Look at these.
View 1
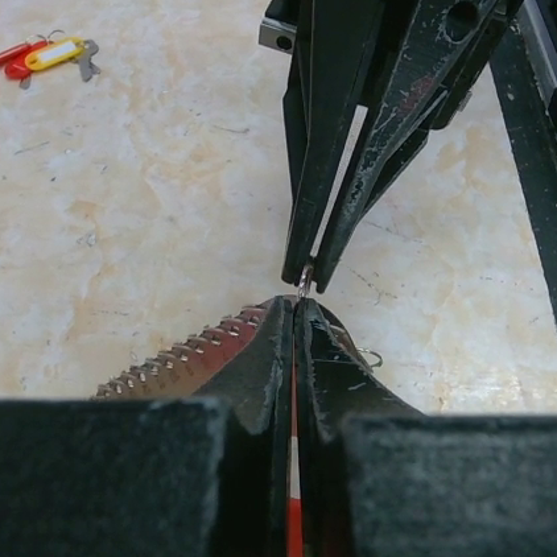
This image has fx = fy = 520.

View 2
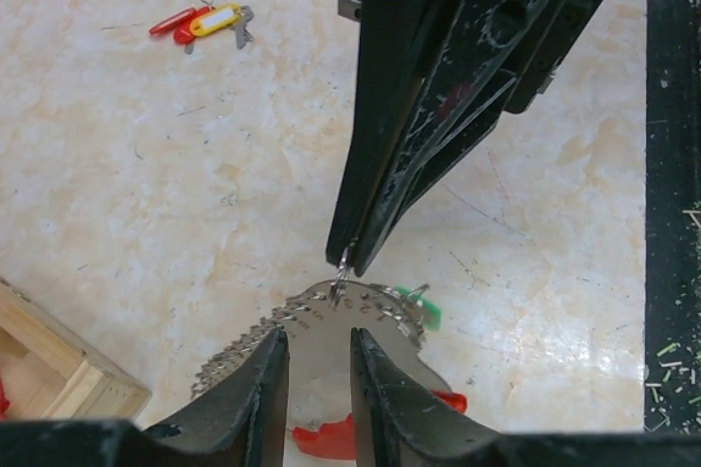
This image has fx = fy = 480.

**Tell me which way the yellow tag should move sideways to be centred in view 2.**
right

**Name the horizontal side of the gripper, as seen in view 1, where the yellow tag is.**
left

